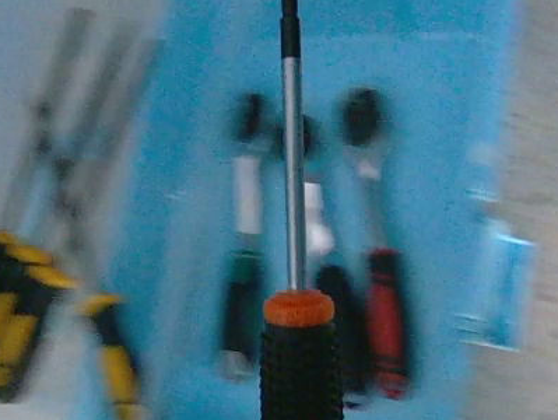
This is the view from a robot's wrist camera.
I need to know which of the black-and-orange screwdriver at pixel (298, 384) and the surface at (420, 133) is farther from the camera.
the surface at (420, 133)
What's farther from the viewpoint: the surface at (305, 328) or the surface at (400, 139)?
the surface at (400, 139)
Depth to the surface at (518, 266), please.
232 mm
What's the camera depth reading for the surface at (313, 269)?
265 mm
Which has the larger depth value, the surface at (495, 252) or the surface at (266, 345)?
the surface at (495, 252)
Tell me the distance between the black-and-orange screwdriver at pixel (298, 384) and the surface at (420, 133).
209 mm
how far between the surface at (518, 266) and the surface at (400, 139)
83 mm
